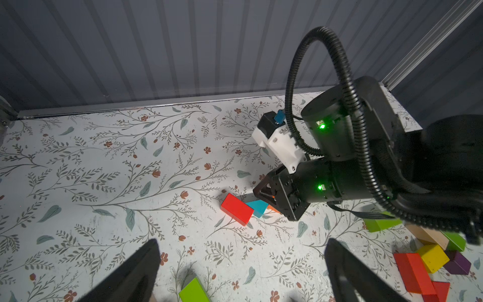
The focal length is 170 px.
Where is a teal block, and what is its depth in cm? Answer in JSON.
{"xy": [259, 205], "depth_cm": 32.6}
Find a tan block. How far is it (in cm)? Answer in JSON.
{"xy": [428, 236], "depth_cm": 35.4}
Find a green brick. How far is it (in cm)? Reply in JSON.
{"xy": [376, 224], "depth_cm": 35.0}
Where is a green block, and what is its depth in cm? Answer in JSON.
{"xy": [192, 288], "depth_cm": 25.0}
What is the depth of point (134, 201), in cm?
32.3
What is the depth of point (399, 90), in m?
0.68
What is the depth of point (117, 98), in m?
0.45
